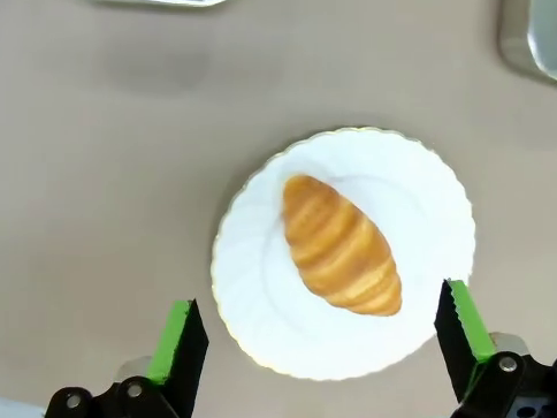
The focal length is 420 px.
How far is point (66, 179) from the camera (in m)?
0.290
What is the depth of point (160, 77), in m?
0.285
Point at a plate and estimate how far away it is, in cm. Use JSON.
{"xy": [287, 327], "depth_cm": 33.8}
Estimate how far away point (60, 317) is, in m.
0.314
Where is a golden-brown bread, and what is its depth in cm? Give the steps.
Location: (340, 252)
Endpoints: (296, 267), (378, 229)
Apparent span = sqrt((378 - 296)^2 + (267 - 229)^2) = 90 px
Real span: about 6.6 cm
Depth = focal length * real span / apparent span = 420 * 6.6 / 90 = 30.8 cm
